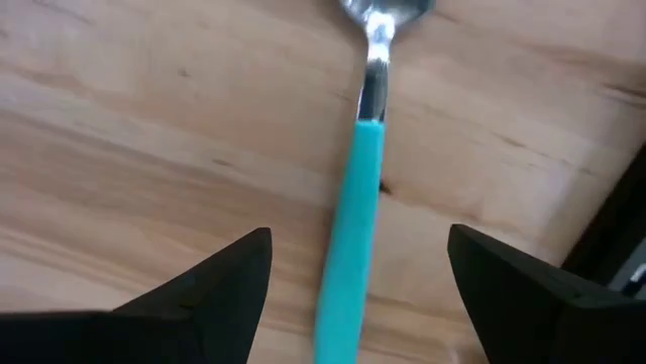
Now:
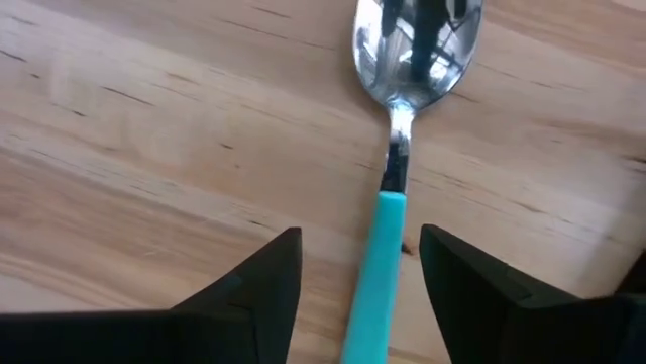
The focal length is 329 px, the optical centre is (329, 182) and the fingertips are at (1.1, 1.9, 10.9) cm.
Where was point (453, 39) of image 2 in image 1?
out of view
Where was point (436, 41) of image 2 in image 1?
out of view
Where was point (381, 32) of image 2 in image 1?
out of view
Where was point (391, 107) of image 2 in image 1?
[367, 25]
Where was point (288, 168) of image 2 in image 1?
[253, 98]
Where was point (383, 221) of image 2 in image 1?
[359, 157]
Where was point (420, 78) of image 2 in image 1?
out of view
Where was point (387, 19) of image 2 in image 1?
out of view
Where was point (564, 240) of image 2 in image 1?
[541, 174]
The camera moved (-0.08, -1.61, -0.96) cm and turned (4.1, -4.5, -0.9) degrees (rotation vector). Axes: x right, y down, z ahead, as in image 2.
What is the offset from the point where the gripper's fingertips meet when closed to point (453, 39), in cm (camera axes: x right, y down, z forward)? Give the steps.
Same point in image 1: out of view, so can't triangulate
Depth ≈ 10.6 cm
Right of the camera = (x - centre x) · depth / focal length = (453 - 329) · 10.6 / 329 = 4.0 cm
Down from the camera = (y - centre y) · depth / focal length = (39 - 182) · 10.6 / 329 = -4.6 cm
From the fingertips = (right, down, depth) - fingertips = (4.0, -4.6, 10.6) - (1.1, 1.9, 10.9) = (2.9, -6.5, -0.3) cm
Is that point where the fingertips would close? no
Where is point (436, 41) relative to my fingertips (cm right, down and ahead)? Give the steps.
Same point in image 1: out of view, so can't triangulate
Depth ≈ 10.6 cm
Right of the camera = (x - centre x) · depth / focal length = (436 - 329) · 10.6 / 329 = 3.4 cm
Down from the camera = (y - centre y) · depth / focal length = (41 - 182) · 10.6 / 329 = -4.5 cm
From the fingertips = (right, down, depth) - fingertips = (3.4, -4.5, 10.6) - (1.1, 1.9, 10.9) = (2.3, -6.4, -0.3) cm
Is that point where the fingertips would close? no
